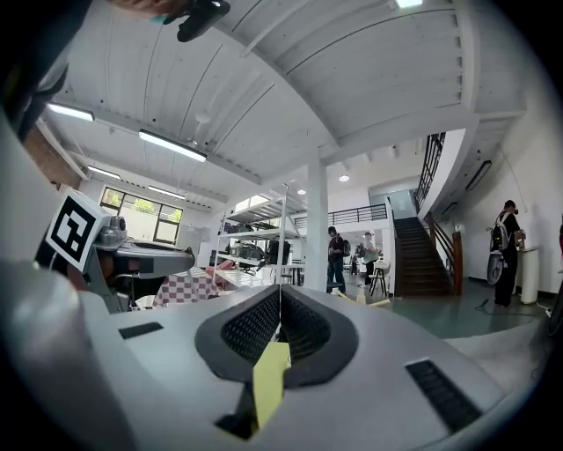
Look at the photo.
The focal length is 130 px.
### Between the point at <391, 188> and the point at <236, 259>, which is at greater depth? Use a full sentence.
Of the point at <391, 188> and the point at <236, 259>, the one sitting further away is the point at <391, 188>.

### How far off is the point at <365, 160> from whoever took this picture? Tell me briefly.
The point at <365, 160> is at a depth of 5.66 m.

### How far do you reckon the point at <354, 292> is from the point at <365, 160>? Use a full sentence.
The vector from the point at <354, 292> to the point at <365, 160> has a length of 6.11 m.

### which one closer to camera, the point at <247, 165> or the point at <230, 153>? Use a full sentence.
The nearer to the camera, of the point at <247, 165> and the point at <230, 153>, is the point at <230, 153>.

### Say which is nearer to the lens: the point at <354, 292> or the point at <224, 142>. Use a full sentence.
Of the point at <354, 292> and the point at <224, 142>, the camera is closer to the point at <224, 142>.

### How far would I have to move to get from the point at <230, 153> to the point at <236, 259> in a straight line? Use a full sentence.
The distance separating the point at <230, 153> and the point at <236, 259> is roughly 1.91 m.

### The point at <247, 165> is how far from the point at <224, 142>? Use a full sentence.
Between the point at <224, 142> and the point at <247, 165>, the distance is 0.70 m.

